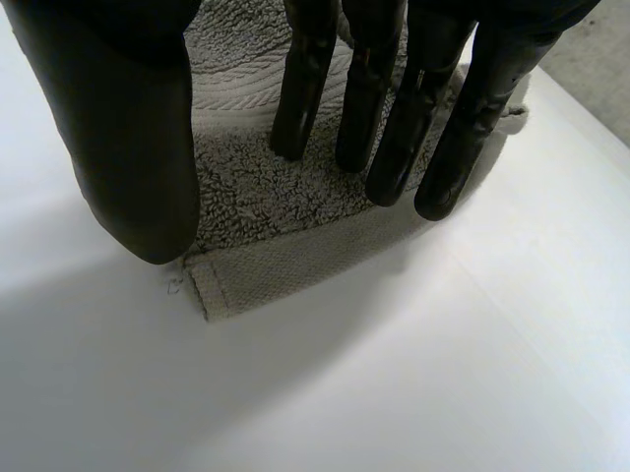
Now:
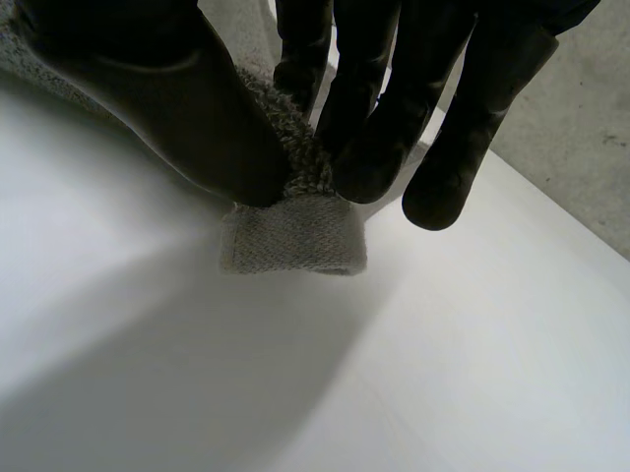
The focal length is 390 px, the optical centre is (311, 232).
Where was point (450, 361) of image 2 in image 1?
[531, 263]
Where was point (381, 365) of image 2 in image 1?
[465, 245]
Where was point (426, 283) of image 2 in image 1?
[513, 199]
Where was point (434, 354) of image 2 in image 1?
[516, 253]
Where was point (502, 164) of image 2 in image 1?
[602, 129]
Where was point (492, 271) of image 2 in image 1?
[581, 210]
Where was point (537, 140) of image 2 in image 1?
out of view
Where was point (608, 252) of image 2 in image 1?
out of view
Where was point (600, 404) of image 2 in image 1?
out of view
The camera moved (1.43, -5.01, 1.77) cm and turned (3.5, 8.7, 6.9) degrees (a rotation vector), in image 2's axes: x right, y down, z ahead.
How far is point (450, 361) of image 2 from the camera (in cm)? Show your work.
Match in image 1: (531, 263)
Lens distortion: small
Without the rotation = (531, 263) rotated by (-3.5, -8.7, -6.9) degrees = (463, 263)
Disparity in y = 263 - 361 = -98 px
Pixels from centre = 263 - 232 = 31 px
Depth = (focal length * move down - pixels from centre * move ahead) / disparity = (390 * (-5.01) - 31 * 1.77) / (-98) = (-1953.9 - 54.87) / (-98) = -2008.77 / (-98) = 20.5 cm
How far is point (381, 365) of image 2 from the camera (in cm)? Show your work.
Match in image 1: (465, 245)
Lens distortion: small
Without the rotation = (465, 245) rotated by (-3.5, -8.7, -6.9) degrees = (402, 253)
Disparity in y = 253 - 365 = -112 px
Pixels from centre = 253 - 232 = 21 px
Depth = (focal length * move down - pixels from centre * move ahead) / disparity = (390 * (-5.01) - 21 * 1.77) / (-112) = (-1953.9 - 37.17) / (-112) = -1991.07 / (-112) = 17.8 cm
